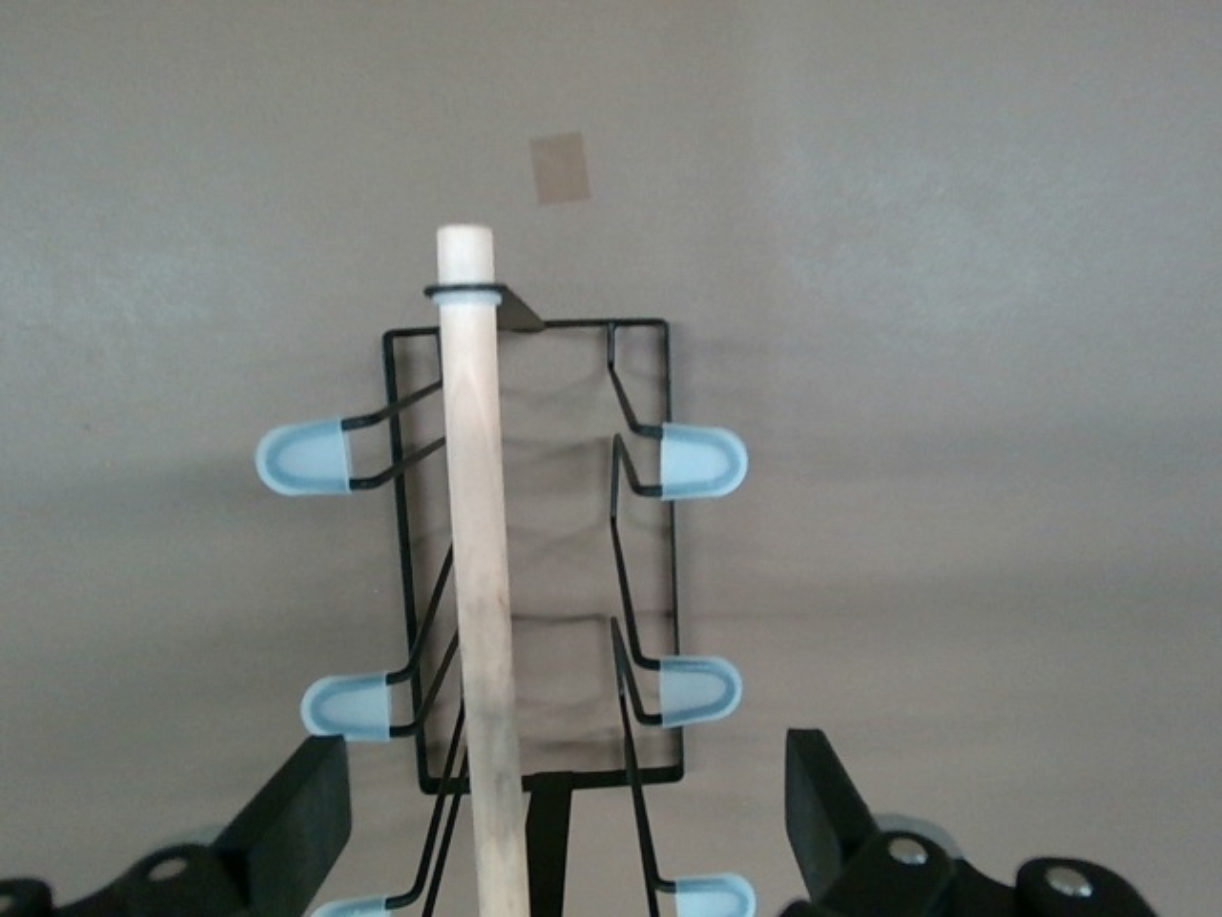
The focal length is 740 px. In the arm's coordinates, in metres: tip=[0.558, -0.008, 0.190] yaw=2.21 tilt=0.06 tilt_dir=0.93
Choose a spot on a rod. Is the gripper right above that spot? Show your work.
Rod: pixel (482, 575)
Spot straight below the gripper: (588, 536)
Gap right in the image ≈ -0.021 m
Gap up in the image ≈ 0.034 m (measured in the arm's xy plane; from this camera angle, the point appears below the landing spot)
Image right, in the arm's axes = (cos(yaw), sin(yaw)) = (cos(2.21), sin(2.21)) = (-0.597, 0.803)
Image up, in the arm's axes = (-sin(yaw), cos(yaw)) = (-0.803, -0.597)
Move = gap right · image right + gap up · image up = -0.021 · (-0.597, 0.803) + 0.034 · (-0.803, -0.597) = (-0.015, -0.037) m
Goal = tip + move = (0.558, -0.008) + (-0.015, -0.037) = (0.543, -0.045) m
Length of the move = √((-0.015)² + (-0.037)²) = 0.040 m
Lined up (within 0.02 m)? 0.040 ≥ 0.02, so no
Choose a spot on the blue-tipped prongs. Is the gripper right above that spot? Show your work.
Blue-tipped prongs: pixel (692, 461)
Spot straight below the gripper: (588, 536)
Gap right in the image ≈ 0.033 m
Gap up in the image ≈ 0.056 m
Image right, in the arm's axes = (cos(yaw), sin(yaw)) = (cos(2.21), sin(2.21)) = (-0.597, 0.803)
Image up, in the arm's axes = (-sin(yaw), cos(yaw)) = (-0.803, -0.597)
Move = gap right · image right + gap up · image up = 0.033 · (-0.597, 0.803) + 0.056 · (-0.803, -0.597) = (-0.065, -0.007) m
Goal = tip + move = (0.558, -0.008) + (-0.065, -0.007) = (0.493, -0.015) m
Length of the move = √((-0.065)² + (-0.007)²) = 0.065 m
Lined up (within 0.02 m)? 0.065 ≥ 0.02, so no
